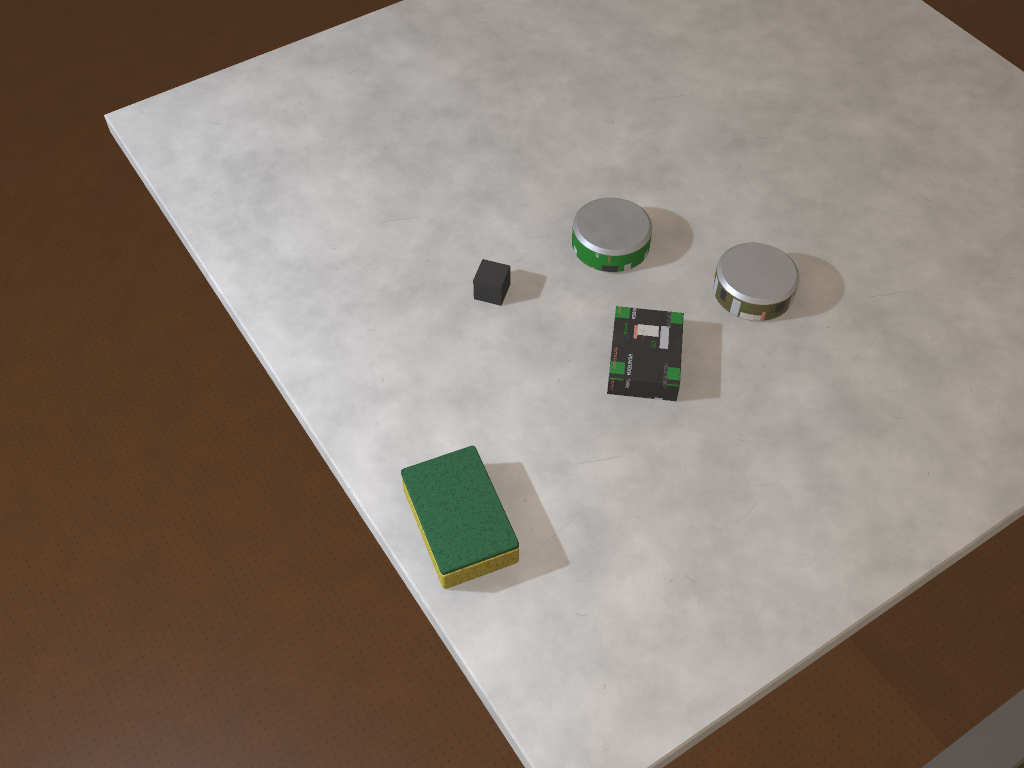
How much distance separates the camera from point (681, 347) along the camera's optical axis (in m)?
1.089

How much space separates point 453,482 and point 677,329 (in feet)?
0.927

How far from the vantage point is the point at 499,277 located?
1.140 m

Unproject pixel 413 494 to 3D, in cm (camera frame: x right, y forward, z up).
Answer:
(-8.8, 98.5, -9.8)

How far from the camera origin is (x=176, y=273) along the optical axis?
225.7cm

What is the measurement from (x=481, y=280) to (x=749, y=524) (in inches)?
14.37

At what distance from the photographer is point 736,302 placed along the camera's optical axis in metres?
1.129

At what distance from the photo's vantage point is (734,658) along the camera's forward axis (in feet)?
3.061

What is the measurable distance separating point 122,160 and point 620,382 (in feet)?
5.756

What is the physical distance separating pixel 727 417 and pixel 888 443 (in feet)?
0.504

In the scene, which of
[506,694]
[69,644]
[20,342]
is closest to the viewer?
[506,694]

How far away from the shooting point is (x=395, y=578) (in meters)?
1.861

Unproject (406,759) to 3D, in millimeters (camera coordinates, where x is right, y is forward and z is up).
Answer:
(-161, 1685, -572)

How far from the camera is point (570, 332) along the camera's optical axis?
3.730 feet

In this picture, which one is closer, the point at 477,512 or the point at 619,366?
the point at 477,512

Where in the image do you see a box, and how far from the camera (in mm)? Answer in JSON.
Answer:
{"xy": [646, 353], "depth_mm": 1085}

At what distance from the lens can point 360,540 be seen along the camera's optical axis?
74.90 inches

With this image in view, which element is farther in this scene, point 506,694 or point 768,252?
point 768,252
